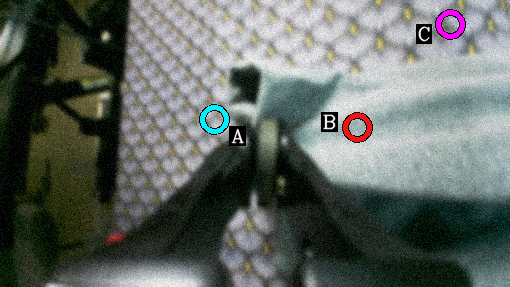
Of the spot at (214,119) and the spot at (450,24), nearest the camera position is the spot at (450,24).
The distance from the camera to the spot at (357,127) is 15.0 cm.
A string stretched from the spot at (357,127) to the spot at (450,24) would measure 10.3 cm.
